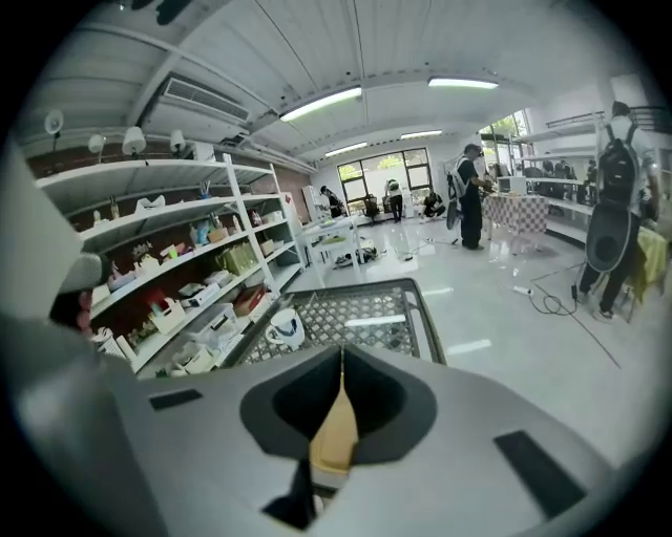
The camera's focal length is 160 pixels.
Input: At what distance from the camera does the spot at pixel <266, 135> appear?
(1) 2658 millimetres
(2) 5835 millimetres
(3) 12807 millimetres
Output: (1)
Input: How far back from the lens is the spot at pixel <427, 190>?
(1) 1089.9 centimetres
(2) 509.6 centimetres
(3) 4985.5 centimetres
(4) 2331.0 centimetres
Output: (2)
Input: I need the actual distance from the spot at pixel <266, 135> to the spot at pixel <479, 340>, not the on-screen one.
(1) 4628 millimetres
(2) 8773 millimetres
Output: (1)
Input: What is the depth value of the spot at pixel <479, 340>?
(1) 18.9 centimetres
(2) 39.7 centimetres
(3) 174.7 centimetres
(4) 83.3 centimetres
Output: (4)
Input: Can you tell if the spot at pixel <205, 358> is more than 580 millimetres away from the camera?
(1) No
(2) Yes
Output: (2)
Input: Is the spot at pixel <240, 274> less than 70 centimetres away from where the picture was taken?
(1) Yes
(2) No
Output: (2)
